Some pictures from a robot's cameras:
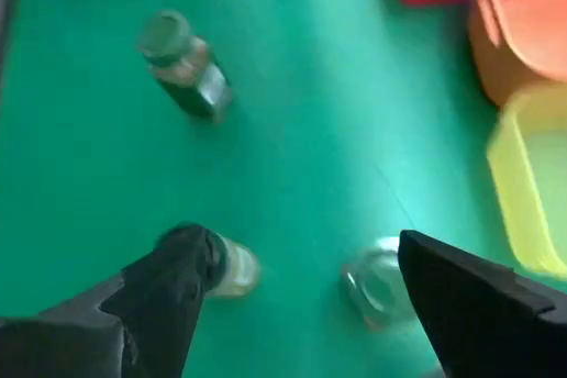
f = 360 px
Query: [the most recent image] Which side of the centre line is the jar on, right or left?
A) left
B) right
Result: A
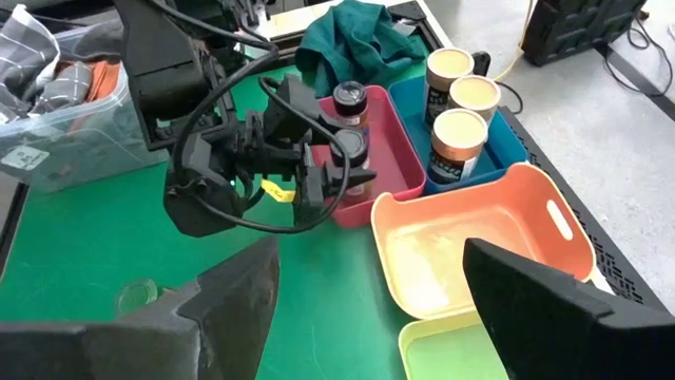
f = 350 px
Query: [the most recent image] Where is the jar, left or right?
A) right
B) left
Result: A
